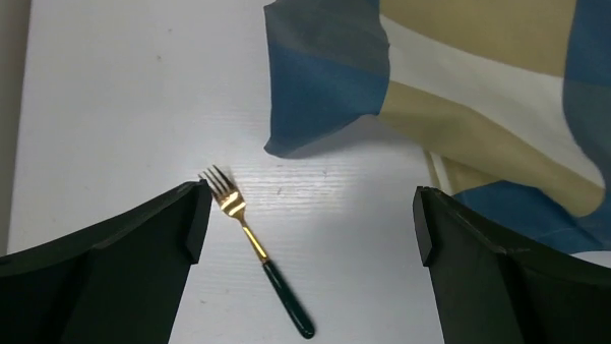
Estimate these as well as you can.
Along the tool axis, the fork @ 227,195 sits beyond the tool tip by 137 millimeters.
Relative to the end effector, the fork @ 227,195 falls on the left.
